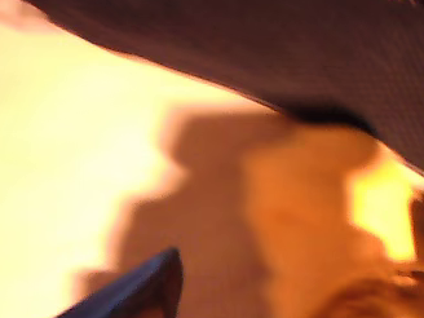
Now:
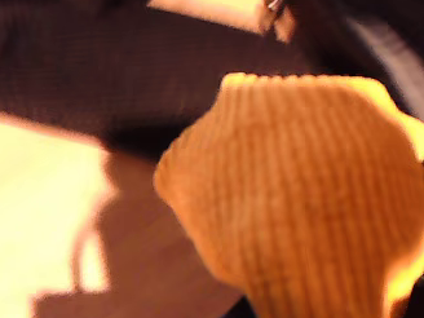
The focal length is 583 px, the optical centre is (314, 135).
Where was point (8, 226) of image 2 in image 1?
[150, 163]
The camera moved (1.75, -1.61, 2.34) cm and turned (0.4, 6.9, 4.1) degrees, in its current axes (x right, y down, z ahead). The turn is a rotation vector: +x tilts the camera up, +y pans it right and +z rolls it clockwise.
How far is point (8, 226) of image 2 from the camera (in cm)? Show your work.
Same point in image 1: (150, 163)
Lens distortion: small
Without the rotation = (150, 163) rotated by (-0.4, -6.9, -4.1) degrees = (74, 183)
Shift in x = 74 - 8 = 66 px
Pixels from centre = 74 - 314 = -240 px
Depth = (focal length * move right - pixels from centre * move ahead) / shift = (583 * 1.75 - (-240) * 2.34) / 66 = (1020.25 - (-561.6)) / 66 = 1581.85 / 66 = 24.0 cm
